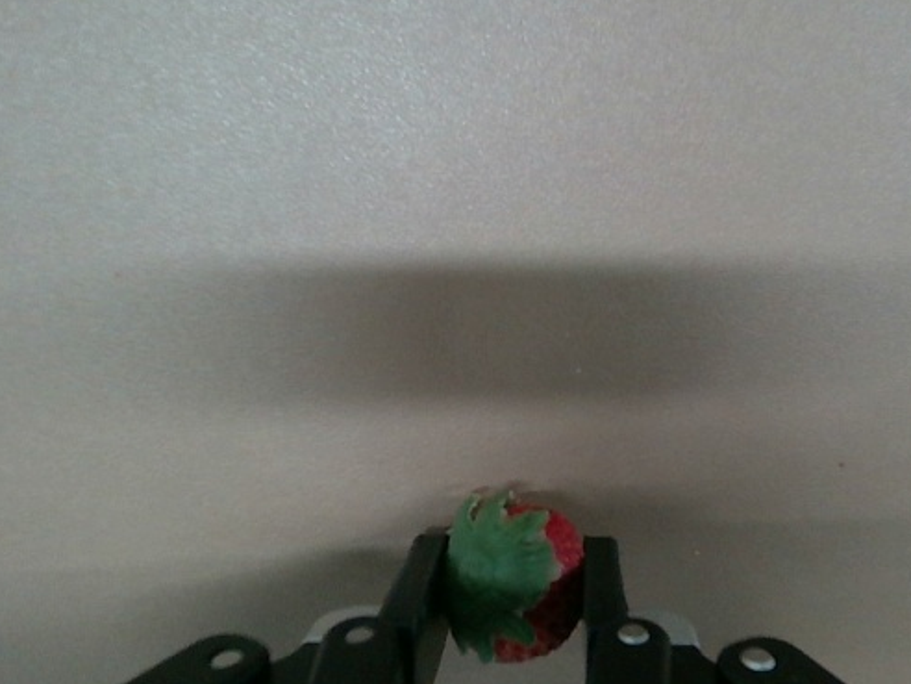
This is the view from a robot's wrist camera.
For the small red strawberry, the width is 2.7 cm.
